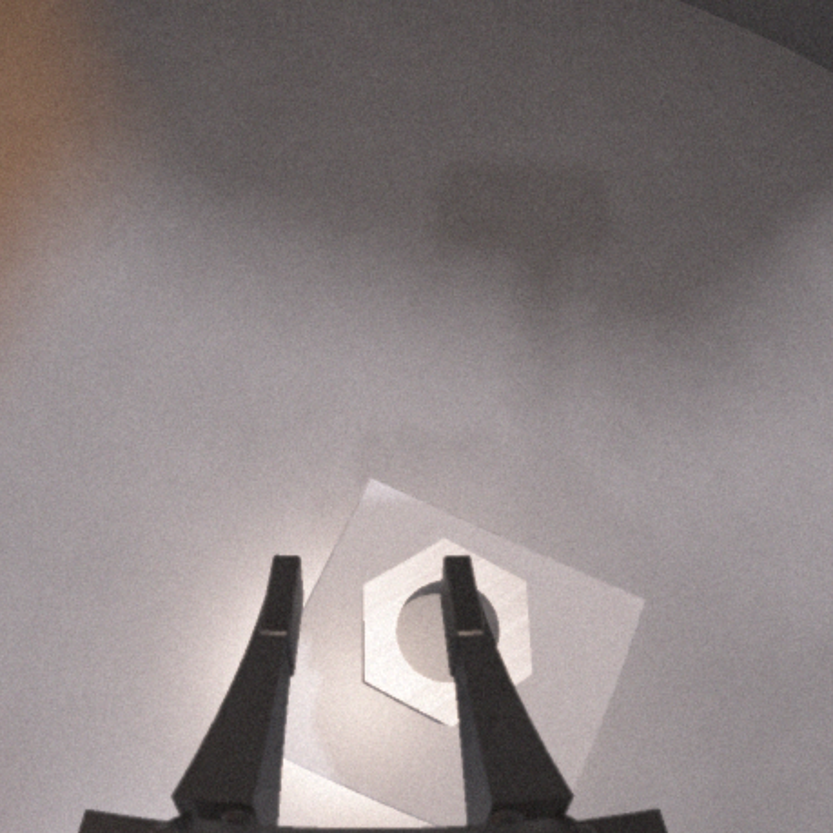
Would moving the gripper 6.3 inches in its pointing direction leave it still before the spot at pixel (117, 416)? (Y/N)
N.
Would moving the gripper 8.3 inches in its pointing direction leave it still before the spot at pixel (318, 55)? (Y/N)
Y.
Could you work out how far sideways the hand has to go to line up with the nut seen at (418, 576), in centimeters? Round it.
Right by 1 centimeter.
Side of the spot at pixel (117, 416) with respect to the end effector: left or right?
Left.
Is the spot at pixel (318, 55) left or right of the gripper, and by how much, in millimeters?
Left by 32 millimeters.
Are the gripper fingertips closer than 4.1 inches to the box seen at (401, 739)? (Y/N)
Y.
